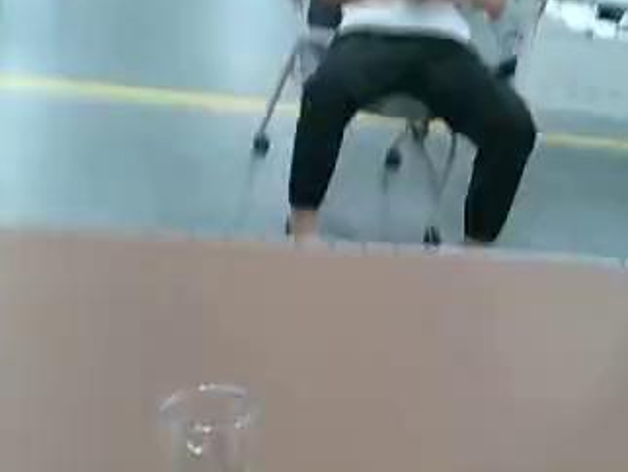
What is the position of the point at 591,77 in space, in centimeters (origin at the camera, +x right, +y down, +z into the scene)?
(93.7, -53.1, 266.8)

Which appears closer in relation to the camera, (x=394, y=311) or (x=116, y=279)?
(x=116, y=279)

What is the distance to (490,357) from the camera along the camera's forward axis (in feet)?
2.416

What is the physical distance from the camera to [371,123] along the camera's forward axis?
3049 millimetres

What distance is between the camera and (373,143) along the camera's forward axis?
290.4 centimetres

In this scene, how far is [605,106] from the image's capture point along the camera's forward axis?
274.1 cm

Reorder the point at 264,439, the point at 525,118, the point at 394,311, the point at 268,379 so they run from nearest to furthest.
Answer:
the point at 264,439, the point at 268,379, the point at 394,311, the point at 525,118

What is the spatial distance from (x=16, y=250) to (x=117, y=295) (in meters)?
0.109

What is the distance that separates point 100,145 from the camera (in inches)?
96.73

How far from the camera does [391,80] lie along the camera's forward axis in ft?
6.600

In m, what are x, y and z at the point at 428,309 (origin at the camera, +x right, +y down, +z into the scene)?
(0.116, 0.076, 0.778)

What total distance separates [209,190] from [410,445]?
72.63 inches

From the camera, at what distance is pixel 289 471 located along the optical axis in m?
0.562

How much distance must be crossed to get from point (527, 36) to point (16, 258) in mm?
2212

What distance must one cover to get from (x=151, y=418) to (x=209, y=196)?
71.86 inches

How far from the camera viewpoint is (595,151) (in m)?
3.358

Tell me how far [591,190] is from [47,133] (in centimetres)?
203.4

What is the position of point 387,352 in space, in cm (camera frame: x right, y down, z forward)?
(6.8, 11.0, 70.6)

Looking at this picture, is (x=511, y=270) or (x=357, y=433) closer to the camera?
(x=357, y=433)

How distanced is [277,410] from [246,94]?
2.541m

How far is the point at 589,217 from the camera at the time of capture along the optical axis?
283.8 centimetres

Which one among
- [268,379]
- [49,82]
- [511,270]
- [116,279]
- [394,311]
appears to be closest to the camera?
[268,379]

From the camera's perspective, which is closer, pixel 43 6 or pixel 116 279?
pixel 116 279
